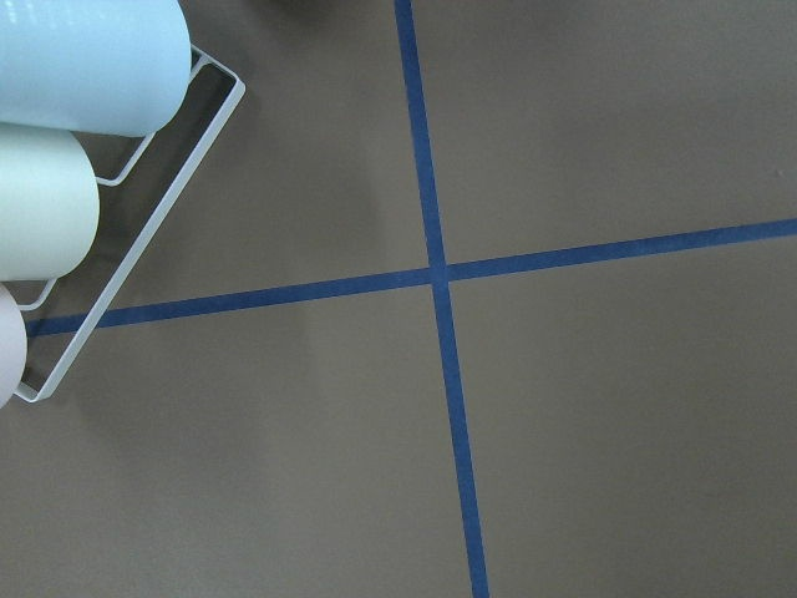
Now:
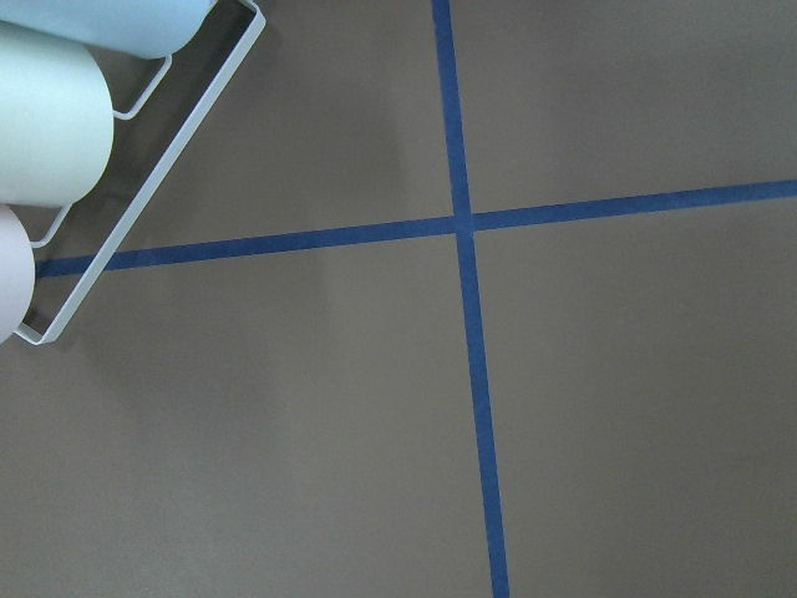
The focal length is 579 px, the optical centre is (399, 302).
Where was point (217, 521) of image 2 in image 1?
[208, 567]
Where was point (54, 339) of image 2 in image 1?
[49, 395]
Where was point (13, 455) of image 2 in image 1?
[10, 508]
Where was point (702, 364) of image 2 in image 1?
[673, 403]
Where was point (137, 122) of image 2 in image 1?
[125, 187]
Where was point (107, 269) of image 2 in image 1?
[99, 327]
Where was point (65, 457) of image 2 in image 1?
[61, 509]
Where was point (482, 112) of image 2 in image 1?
[453, 169]
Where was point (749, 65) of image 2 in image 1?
[705, 117]
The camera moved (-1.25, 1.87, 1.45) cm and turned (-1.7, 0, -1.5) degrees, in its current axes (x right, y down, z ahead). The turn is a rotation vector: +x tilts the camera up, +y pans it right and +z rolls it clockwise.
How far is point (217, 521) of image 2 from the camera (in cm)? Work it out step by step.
Same point in image 1: (208, 567)
Lens distortion: small
Without the rotation = (208, 567) rotated by (1.7, 0, 1.5) degrees = (204, 542)
Shift in y = 542 − 521 = 21 px
Pixels from centre = 542 − 302 = 240 px
Depth = (focal length × move down − pixels from centre × move ahead) ÷ shift = (579 × 1.87 − 240 × 1.45) ÷ 21 = (1082.73 − 348) ÷ 21 = 734.73 ÷ 21 = 35.0 cm
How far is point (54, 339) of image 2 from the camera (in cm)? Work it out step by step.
Same point in image 1: (49, 395)
Lens distortion: small
Without the rotation = (49, 395) rotated by (1.7, 0, 1.5) degrees = (48, 368)
Shift in y = 368 − 339 = 29 px
Pixels from centre = 368 − 302 = 66 px
Depth = (focal length × move down − pixels from centre × move ahead) ÷ shift = (579 × 1.87 − 66 × 1.45) ÷ 29 = (1082.73 − 95.7) ÷ 29 = 987.03 ÷ 29 = 34.0 cm
